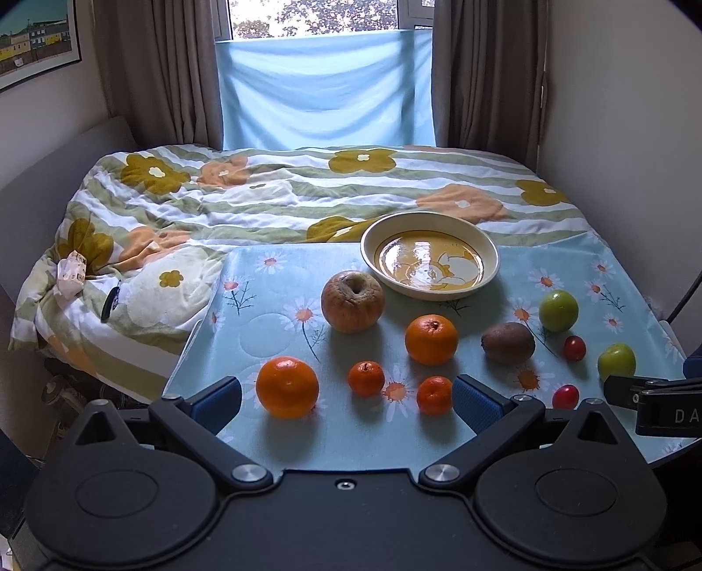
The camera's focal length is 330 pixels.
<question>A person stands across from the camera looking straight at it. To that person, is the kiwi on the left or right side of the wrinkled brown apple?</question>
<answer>Left</answer>
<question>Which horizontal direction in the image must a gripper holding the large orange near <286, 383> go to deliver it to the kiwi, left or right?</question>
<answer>Right</answer>
